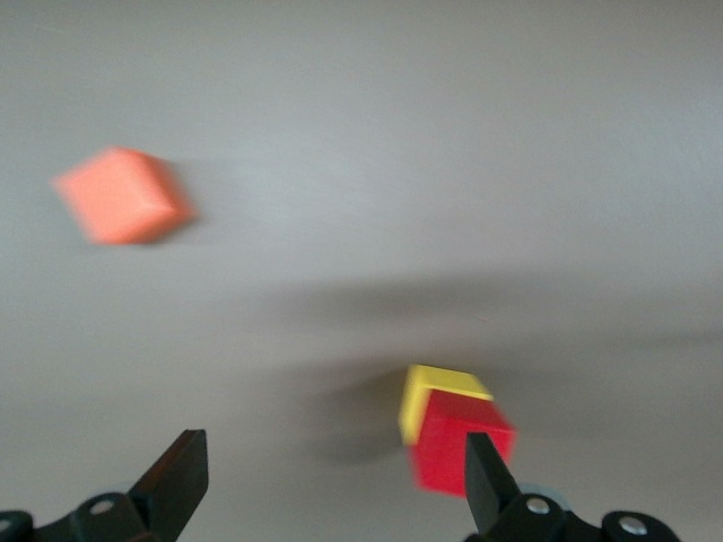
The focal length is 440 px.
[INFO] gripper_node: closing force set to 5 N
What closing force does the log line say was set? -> The closing force was set to 5 N.
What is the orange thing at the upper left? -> It is a plain orange cube-shaped block.
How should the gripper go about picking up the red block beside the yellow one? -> Line the fingers up with two opposite free sides of the red block and close gently so the yellow one isn't knocked.
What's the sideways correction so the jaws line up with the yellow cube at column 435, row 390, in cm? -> 6.2 to the right
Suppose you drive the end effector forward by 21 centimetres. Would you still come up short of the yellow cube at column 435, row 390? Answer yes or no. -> no
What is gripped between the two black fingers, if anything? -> Nothing is gripped.
